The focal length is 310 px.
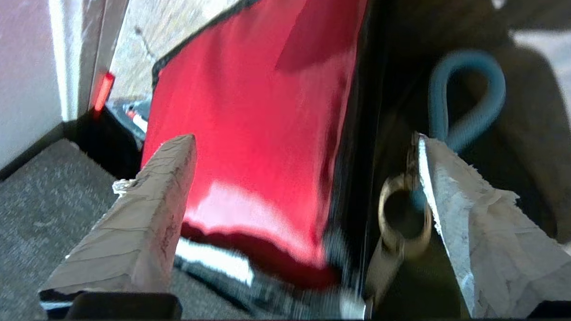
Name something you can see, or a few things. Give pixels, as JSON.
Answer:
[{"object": "metal zipper ring", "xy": [403, 216]}]

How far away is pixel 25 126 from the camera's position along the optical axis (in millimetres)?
450

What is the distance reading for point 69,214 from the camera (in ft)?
1.740

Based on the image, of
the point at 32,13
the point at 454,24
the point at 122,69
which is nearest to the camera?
the point at 454,24

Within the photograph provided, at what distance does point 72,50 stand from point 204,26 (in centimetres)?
18.9

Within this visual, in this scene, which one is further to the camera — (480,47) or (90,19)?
(90,19)

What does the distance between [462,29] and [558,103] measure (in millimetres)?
72

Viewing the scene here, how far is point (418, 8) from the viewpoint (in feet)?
0.568

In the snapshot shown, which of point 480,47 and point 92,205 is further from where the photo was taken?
point 92,205

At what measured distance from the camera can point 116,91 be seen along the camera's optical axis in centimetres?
53.0

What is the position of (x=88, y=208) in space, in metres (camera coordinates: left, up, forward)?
(0.363, -0.089, 0.548)

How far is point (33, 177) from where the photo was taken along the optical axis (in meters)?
0.511

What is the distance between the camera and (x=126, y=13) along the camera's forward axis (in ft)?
1.109

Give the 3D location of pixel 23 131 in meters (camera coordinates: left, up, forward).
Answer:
(0.403, 0.045, 0.457)

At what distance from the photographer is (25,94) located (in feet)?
1.203

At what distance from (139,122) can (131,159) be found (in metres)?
0.111

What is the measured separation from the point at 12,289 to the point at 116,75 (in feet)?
1.256

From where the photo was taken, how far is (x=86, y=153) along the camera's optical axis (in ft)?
1.962
